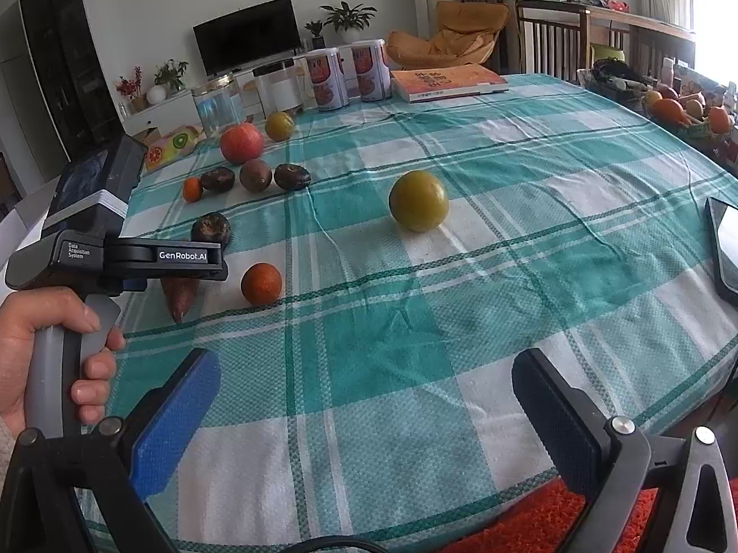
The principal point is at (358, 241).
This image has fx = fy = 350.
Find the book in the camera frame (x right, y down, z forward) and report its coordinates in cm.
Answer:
12.1, -31.2, 58.5
